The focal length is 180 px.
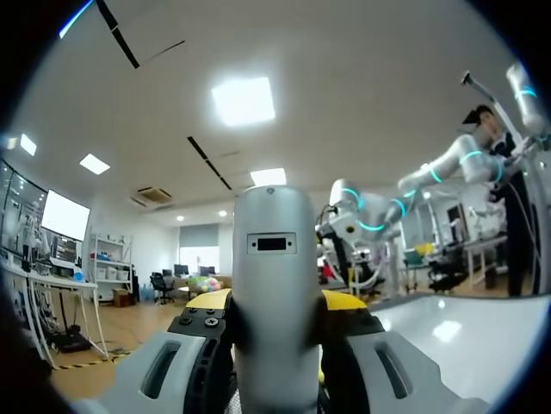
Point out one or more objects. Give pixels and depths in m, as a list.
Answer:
- grey round probe (276, 260): 0.085 m

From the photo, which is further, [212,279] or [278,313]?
[212,279]

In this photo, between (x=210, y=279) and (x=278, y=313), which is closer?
(x=278, y=313)

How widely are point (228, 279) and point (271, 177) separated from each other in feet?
6.521

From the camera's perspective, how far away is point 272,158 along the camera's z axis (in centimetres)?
285.3

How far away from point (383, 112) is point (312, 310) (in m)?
2.658

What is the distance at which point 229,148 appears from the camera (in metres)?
2.503

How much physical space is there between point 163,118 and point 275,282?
2465 mm

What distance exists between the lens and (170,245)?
5051 millimetres

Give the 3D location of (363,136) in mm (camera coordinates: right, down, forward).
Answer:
(1272, -1165, 2390)

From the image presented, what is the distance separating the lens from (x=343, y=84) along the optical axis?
154.6 cm

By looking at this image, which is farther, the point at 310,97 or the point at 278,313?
the point at 310,97

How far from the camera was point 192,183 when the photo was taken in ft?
10.759

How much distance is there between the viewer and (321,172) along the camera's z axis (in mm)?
3377

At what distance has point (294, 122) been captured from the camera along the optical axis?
7.046 ft

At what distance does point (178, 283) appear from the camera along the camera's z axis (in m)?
4.015

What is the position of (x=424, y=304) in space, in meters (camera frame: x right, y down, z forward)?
(0.474, 0.298, 0.404)

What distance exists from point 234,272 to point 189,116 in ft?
7.648
